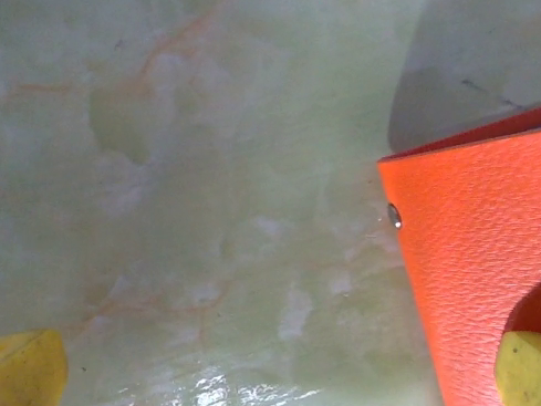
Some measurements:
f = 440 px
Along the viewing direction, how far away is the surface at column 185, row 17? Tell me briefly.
The depth is 4.1 in.
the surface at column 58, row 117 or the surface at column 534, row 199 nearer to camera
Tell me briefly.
The closer one is the surface at column 534, row 199.
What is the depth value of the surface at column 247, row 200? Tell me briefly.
I'd say 4.3 in.
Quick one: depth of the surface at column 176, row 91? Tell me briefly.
Somewhere near 4.2 in.
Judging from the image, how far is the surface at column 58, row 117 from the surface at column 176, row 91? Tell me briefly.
~1.1 in
